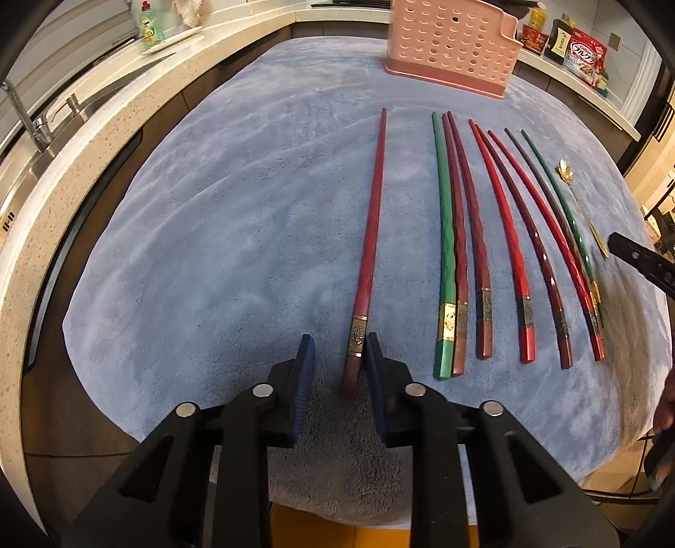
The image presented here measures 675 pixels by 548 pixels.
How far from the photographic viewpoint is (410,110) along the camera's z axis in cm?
21.4

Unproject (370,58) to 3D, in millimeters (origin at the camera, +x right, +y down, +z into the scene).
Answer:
(49, -330, 295)

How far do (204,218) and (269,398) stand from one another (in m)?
0.132

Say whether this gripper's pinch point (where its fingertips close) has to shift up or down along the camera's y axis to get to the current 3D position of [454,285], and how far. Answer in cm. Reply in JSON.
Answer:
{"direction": "up", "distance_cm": 2.8}

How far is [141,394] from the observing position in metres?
0.107

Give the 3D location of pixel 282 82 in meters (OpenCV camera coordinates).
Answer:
(-0.068, -0.231, 0.246)

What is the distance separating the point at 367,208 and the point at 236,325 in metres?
0.103

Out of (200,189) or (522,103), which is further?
(522,103)

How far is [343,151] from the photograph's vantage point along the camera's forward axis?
0.181 meters

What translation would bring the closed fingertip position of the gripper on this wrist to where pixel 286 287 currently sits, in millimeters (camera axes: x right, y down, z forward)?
(-27, -28, 5)

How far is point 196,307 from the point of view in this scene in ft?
0.428

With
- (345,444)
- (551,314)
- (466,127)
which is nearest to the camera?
(345,444)

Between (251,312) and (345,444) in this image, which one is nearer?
(345,444)

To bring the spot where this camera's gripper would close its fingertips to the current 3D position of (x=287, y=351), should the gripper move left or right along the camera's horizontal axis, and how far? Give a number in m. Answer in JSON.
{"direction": "left", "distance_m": 0.024}

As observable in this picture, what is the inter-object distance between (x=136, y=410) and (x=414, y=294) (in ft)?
0.581

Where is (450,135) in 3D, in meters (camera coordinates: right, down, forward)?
(0.102, -0.127, 0.197)

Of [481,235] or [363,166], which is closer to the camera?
[481,235]

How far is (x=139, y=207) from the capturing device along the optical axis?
0.161 metres

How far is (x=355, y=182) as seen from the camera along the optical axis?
0.547 ft

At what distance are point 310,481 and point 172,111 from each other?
418 millimetres

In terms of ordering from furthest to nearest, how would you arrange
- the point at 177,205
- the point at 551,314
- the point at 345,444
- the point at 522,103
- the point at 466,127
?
the point at 522,103, the point at 466,127, the point at 177,205, the point at 551,314, the point at 345,444

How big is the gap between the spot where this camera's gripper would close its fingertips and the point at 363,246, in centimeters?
5.4

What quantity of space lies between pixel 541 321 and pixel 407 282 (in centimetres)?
9.5

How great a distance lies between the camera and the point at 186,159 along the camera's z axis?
0.606 feet

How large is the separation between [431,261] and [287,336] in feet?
0.293

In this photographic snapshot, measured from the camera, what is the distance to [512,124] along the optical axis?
0.742 ft

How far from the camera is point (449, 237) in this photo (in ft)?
0.479
